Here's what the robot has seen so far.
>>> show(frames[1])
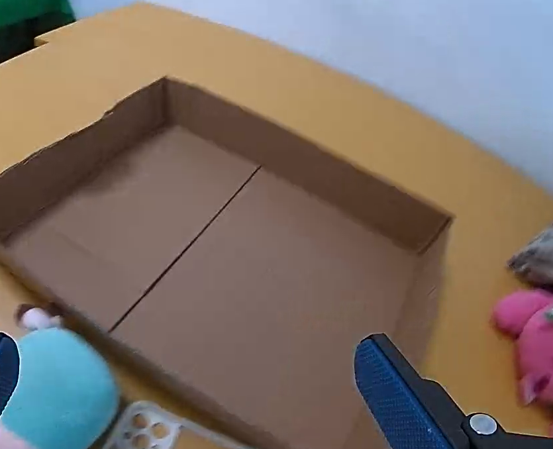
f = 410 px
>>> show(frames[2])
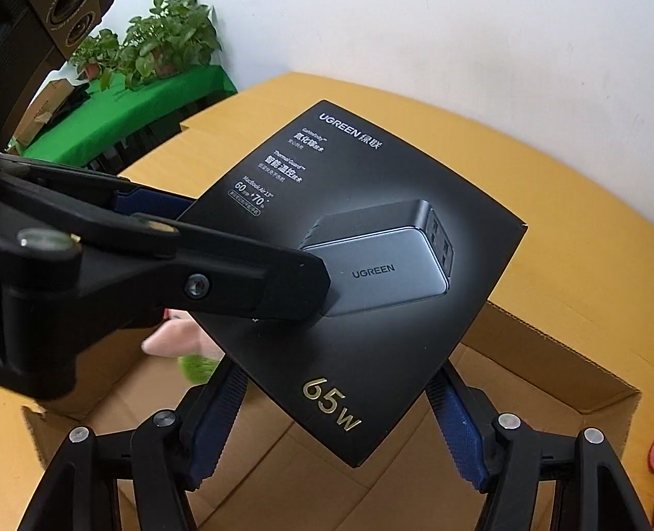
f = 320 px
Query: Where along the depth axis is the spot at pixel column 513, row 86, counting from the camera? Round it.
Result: ~49 cm
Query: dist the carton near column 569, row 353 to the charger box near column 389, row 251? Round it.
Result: ~25 cm
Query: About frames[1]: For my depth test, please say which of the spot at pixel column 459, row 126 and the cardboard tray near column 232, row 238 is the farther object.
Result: the spot at pixel column 459, row 126
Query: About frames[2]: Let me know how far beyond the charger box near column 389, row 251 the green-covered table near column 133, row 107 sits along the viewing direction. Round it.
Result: ~74 cm
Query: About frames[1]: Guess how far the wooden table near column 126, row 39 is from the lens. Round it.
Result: ~82 cm
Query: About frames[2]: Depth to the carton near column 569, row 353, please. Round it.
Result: ~22 cm
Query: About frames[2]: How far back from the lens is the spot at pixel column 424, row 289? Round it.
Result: ~10 cm
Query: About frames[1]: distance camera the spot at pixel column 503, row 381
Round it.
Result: ~46 cm
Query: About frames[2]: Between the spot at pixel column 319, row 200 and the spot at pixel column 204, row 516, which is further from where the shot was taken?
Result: the spot at pixel column 204, row 516
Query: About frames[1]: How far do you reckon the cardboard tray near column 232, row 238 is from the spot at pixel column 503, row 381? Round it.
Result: ~42 cm
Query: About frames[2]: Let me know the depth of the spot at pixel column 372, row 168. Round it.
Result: ~12 cm
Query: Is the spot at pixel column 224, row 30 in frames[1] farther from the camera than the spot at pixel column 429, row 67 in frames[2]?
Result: yes
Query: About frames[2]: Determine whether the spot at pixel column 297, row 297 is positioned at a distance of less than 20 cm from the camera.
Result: yes
